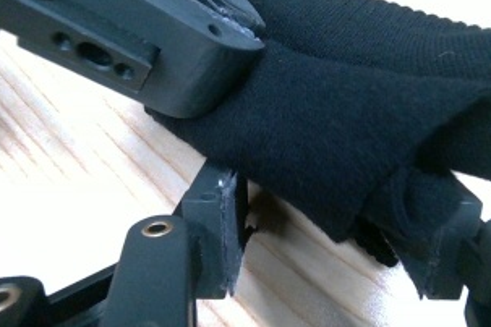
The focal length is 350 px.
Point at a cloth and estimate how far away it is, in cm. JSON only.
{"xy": [391, 97], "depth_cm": 6.2}
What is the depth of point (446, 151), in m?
0.069
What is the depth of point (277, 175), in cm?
7.9
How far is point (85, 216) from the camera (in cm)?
10.7
